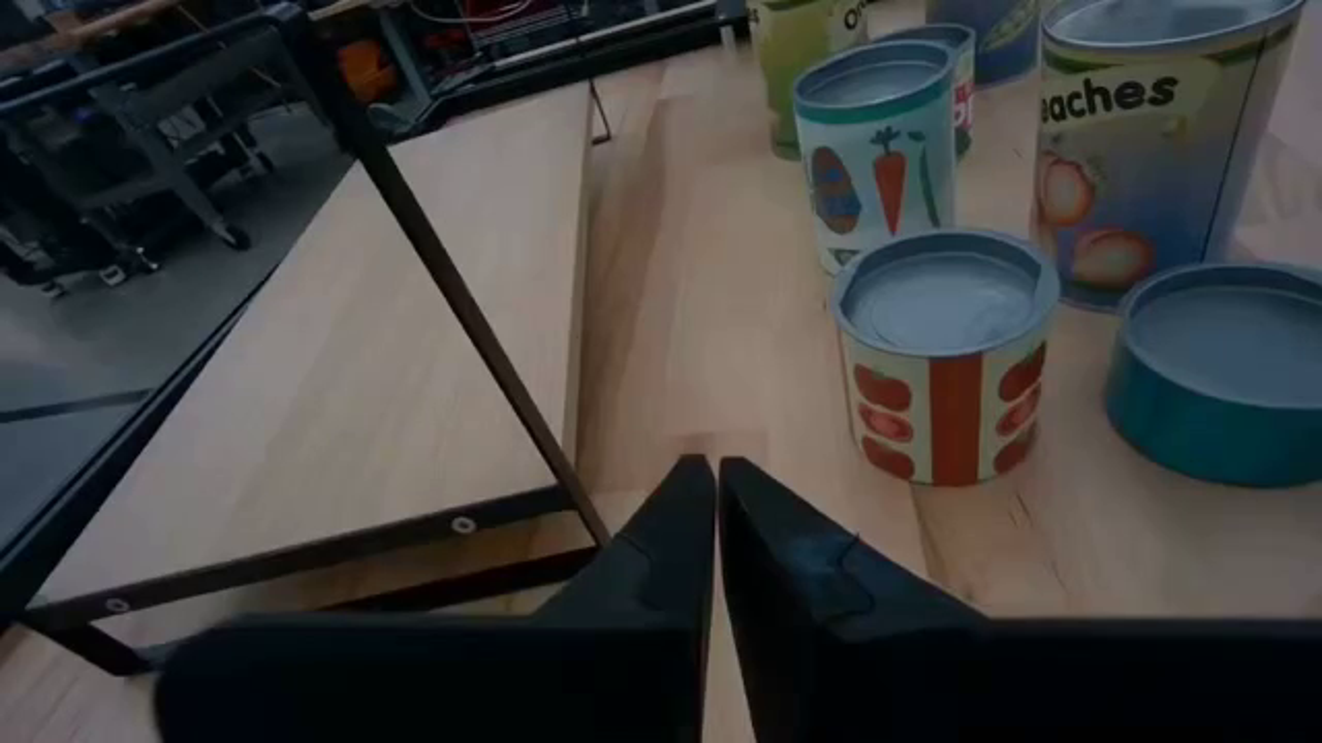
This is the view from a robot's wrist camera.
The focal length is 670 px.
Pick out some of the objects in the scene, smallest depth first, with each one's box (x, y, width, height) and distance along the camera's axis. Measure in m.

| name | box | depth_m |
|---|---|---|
| blue can | [1105, 264, 217, 223] | 0.192 |
| tomato can | [832, 231, 228, 256] | 0.200 |
| tomato can | [1033, 0, 270, 310] | 0.207 |
| tomato can | [795, 41, 161, 233] | 0.255 |
| wooden shelf with black frame | [0, 4, 609, 671] | 0.275 |
| tomato can | [876, 23, 99, 134] | 0.345 |

